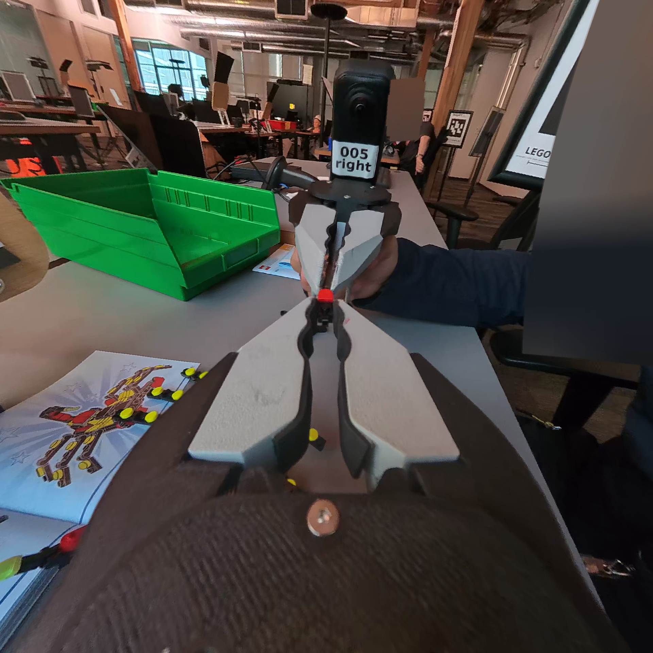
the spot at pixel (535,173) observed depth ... 0.6 meters.
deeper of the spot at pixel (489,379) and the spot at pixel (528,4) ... The spot at pixel (528,4).
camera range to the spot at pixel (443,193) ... 4.6 meters.
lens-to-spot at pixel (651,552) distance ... 0.2 meters.
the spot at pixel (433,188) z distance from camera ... 4.3 meters.
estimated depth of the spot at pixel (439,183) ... 4.4 meters.
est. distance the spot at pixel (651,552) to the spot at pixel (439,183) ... 5.1 meters.
